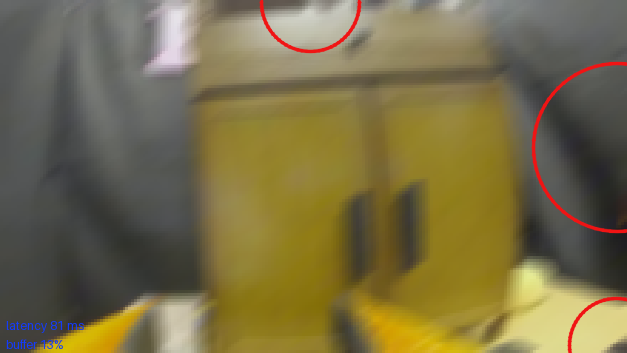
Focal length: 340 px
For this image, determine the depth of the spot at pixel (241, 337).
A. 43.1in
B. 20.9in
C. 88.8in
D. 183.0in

B

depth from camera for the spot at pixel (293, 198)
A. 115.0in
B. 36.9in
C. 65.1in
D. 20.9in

D

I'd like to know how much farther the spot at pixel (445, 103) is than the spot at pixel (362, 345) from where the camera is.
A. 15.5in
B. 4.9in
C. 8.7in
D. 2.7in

A

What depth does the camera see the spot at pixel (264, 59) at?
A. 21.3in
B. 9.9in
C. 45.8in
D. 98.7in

A

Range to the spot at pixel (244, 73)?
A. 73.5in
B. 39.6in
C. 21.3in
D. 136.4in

C

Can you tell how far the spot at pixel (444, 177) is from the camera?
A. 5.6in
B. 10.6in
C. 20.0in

C

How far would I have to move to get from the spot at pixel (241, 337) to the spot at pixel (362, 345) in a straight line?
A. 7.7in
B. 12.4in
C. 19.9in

C

